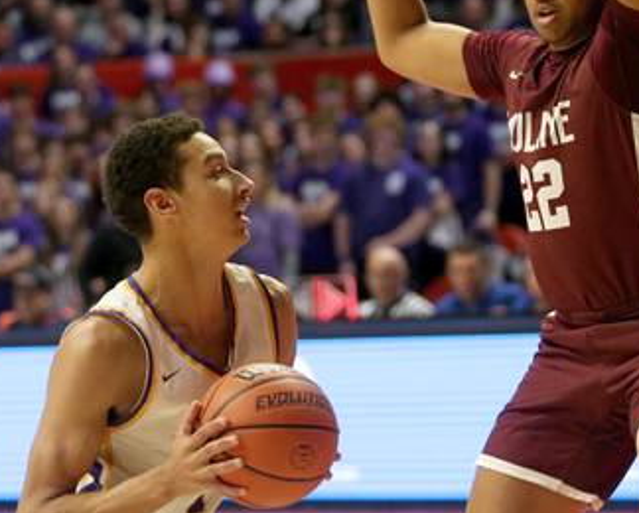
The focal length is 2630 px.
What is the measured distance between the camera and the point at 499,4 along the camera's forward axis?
20.2 meters

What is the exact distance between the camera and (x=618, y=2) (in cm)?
534

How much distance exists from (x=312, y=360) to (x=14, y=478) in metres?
2.03

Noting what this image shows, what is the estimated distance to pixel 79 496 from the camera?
474 centimetres

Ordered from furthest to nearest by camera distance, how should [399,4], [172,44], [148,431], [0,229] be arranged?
[172,44], [0,229], [399,4], [148,431]

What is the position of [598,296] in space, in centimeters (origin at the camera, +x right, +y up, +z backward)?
(59, -9, -554)

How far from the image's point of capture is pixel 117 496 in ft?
15.3

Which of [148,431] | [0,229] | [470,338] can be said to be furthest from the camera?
[0,229]

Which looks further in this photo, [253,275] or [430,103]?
[430,103]

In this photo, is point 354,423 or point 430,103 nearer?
point 354,423

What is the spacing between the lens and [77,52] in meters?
21.7

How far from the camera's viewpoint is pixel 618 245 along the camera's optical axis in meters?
5.49

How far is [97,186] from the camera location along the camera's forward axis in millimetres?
18101

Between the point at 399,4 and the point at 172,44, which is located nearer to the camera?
the point at 399,4

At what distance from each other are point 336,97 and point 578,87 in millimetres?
13044

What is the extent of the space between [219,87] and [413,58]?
44.9 ft

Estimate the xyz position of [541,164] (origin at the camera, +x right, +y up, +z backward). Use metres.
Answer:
(0.47, 0.19, -5.55)

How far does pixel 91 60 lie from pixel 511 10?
3643 mm

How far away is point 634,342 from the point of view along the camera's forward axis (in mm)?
5471

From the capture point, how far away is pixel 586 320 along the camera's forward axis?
5568 mm

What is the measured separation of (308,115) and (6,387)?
399 centimetres

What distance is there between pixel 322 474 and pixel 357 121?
13487 mm

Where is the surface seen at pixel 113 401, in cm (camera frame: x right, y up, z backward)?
(-38, -26, -482)
